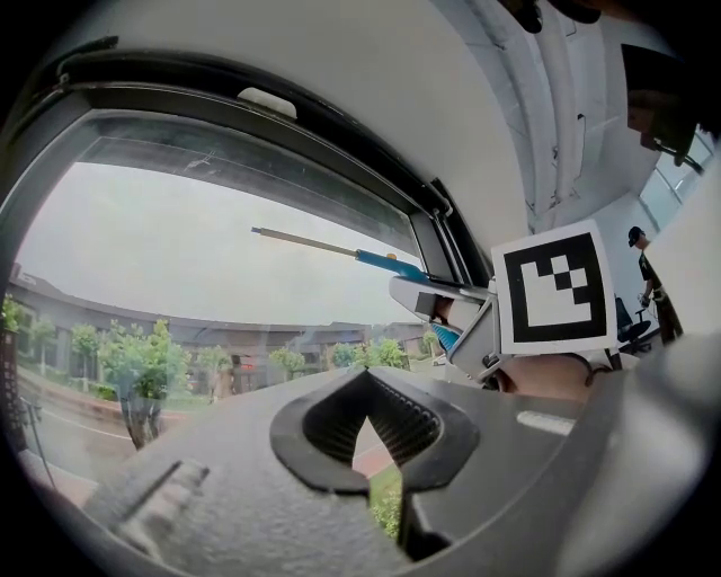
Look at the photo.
[request] Find the distance between the squeegee at 377,259 and the camera.
[reply] 20.5 cm
[request] Which is farther away in this picture, point 283,230 or point 492,240?
[reply] point 492,240
[request] What is the depth value of point 411,441?
[reply] 6.3 cm
